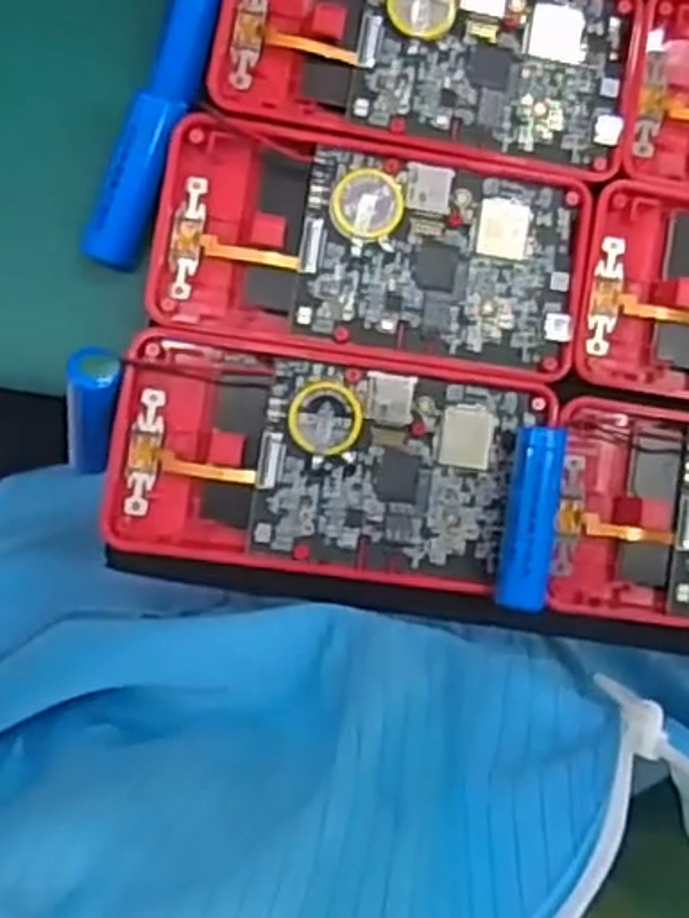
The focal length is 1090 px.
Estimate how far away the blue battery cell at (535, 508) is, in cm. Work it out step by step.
Opposite edges: (542, 425), (519, 611)
Physical span ≈ 5.4 cm
Span in the image = √((542 − 519)² + (611 − 425)²) = 187 px
Distance from the camera = focal length × physical span / span in the image = 1090 × 5.4 / 187 = 31.5 cm
